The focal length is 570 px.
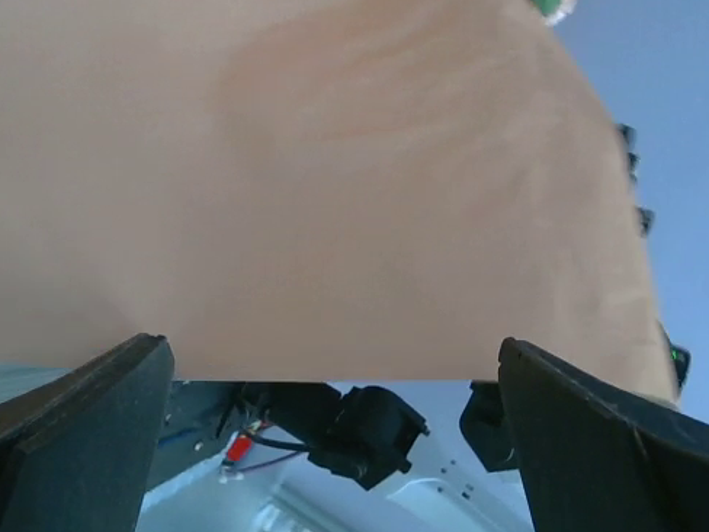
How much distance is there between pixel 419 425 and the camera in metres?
0.537

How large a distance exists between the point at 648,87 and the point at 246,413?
68.4 cm

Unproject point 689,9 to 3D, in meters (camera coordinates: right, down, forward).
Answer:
(0.454, -0.348, 0.779)

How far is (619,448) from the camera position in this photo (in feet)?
0.285

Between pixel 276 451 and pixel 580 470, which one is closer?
pixel 580 470

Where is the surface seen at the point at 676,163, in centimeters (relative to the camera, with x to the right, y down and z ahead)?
(43.2, -13.7, 76.9)

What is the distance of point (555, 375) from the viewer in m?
0.112

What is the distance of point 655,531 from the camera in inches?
3.01

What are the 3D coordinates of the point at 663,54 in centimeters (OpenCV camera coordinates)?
(42.1, -28.8, 78.3)

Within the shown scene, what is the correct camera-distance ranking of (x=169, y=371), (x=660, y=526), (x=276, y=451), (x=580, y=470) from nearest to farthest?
(x=660, y=526), (x=580, y=470), (x=169, y=371), (x=276, y=451)

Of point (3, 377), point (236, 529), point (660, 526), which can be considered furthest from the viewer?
point (236, 529)

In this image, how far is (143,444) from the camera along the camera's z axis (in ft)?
0.417

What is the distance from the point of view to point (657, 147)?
30.60 inches

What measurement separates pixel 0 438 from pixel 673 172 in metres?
0.854

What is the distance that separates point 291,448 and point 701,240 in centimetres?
59.8

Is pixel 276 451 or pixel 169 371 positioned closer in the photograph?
pixel 169 371

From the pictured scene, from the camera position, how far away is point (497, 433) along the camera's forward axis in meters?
0.401

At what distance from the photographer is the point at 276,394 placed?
21.42 inches

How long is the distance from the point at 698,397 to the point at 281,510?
61.9 cm

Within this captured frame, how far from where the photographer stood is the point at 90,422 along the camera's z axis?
3.96 inches

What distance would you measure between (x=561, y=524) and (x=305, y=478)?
2.713 ft

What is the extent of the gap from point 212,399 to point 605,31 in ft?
2.396

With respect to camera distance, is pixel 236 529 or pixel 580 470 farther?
pixel 236 529
